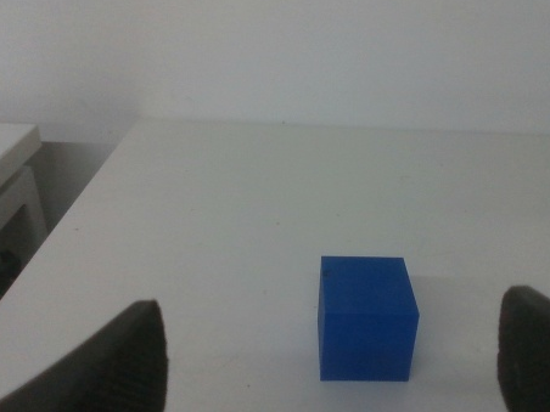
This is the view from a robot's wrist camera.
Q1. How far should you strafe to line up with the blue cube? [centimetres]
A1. right by 2.2

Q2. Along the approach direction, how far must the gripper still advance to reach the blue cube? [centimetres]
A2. 14.2

